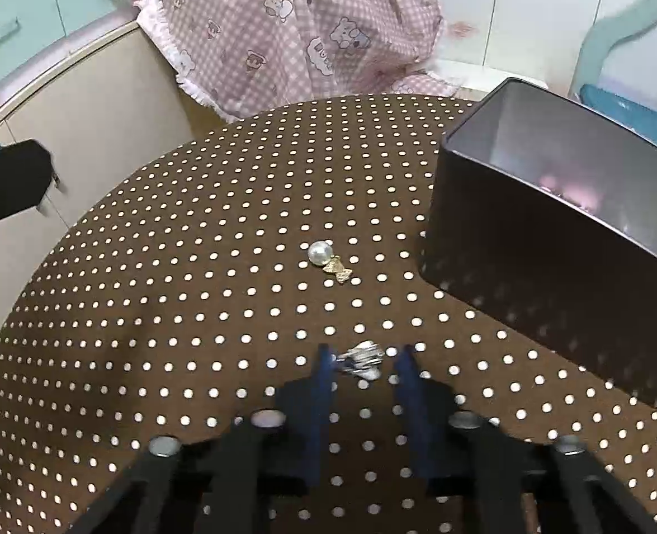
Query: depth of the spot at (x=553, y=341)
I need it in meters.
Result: Approximately 0.12 m
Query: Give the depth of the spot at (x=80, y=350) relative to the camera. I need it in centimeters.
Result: Approximately 14 cm
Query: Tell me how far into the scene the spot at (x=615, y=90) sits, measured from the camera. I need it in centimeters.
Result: Approximately 87 cm
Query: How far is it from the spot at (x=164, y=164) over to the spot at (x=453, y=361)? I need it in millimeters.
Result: Approximately 232 mm
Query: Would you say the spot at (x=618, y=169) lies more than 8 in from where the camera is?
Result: No
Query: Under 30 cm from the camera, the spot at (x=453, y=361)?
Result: Yes
